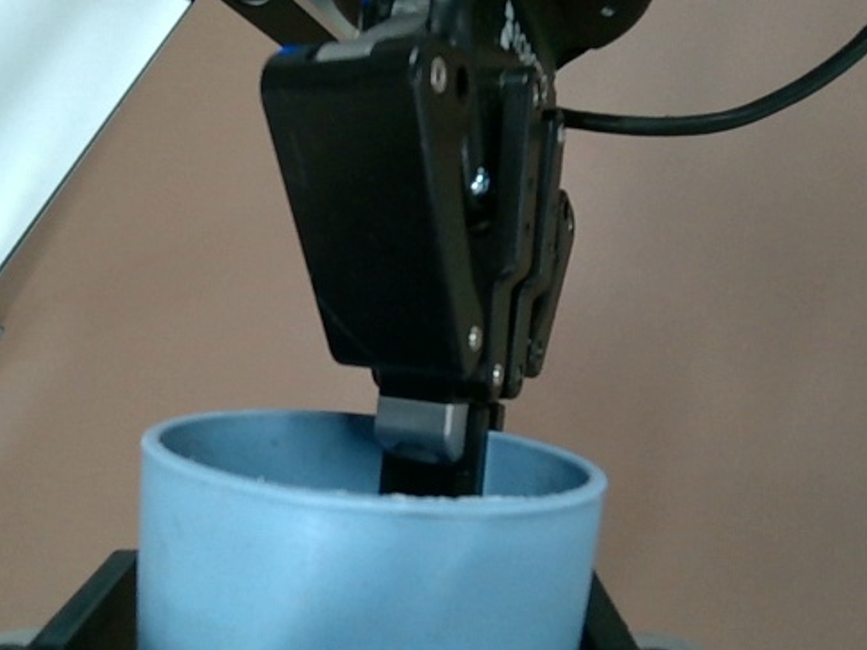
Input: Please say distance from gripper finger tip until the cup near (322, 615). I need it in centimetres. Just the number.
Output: 7
